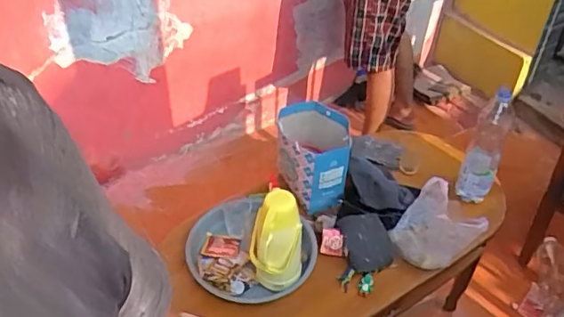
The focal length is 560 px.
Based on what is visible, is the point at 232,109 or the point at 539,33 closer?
the point at 232,109

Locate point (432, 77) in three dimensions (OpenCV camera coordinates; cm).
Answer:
(65.0, -35.1, 240.9)

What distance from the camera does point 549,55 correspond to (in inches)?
93.13

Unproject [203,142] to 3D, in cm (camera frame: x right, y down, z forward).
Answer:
(-28.7, -6.0, 203.5)

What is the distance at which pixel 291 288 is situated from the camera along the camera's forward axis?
1.19 metres

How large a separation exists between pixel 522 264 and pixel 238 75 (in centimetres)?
114.3

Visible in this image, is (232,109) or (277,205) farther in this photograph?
(232,109)

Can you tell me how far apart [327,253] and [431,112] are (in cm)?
123.5

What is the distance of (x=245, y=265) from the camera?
4.055 ft

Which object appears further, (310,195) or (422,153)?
(422,153)

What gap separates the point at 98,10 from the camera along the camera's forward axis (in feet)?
5.04

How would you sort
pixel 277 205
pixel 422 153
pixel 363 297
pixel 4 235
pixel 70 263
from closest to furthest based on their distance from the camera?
pixel 4 235, pixel 70 263, pixel 277 205, pixel 363 297, pixel 422 153

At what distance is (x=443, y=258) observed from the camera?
1238mm

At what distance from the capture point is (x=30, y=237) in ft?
0.84

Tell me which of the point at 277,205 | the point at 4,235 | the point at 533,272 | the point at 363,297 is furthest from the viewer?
the point at 533,272

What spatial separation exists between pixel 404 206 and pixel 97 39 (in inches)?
37.66

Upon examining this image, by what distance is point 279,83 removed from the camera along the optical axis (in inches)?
83.13

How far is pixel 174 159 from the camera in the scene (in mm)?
2022

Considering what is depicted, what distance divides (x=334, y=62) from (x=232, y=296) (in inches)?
47.78

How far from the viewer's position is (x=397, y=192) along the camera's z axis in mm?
1331

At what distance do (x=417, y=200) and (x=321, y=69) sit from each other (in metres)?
1.00

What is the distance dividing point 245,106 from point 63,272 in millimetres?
1804

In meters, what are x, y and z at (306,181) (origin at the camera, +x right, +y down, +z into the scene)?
(0.057, 0.053, 1.297)
